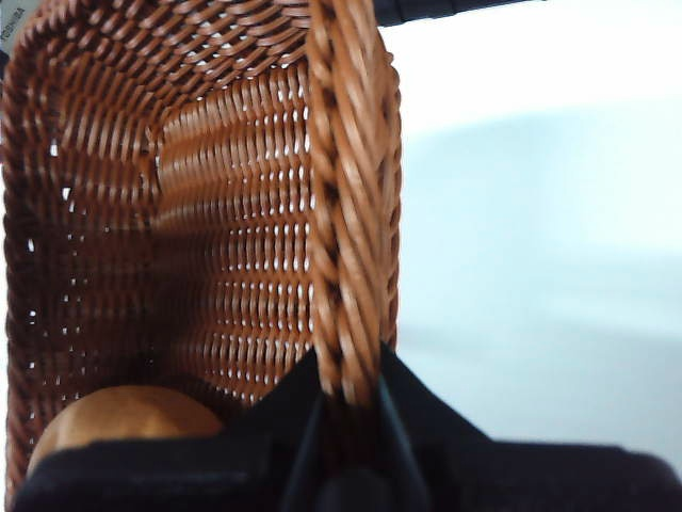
Does the camera see point (x=214, y=472) at a greater distance than point (x=610, y=146)?
(A) No (B) Yes
Answer:
A
Give the depth of point (x=283, y=367) relative to the camera.
(A) 186 mm (B) 122 mm
Answer:
A
Give me the range from the camera to point (x=237, y=377).
(A) 201 mm (B) 426 mm (C) 94 mm
Answer:
A
For the log: distance between point (x=287, y=93) and the basket seen at (x=346, y=213)?
(A) 213 mm (B) 113 mm
Answer:
B
